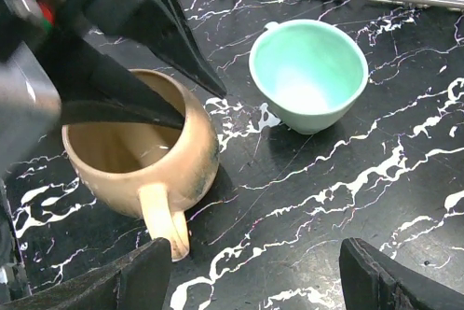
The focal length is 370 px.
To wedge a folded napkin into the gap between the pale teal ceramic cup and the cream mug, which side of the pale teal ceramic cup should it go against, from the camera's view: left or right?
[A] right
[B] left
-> B
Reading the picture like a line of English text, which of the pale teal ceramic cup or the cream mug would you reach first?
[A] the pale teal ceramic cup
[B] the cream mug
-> B
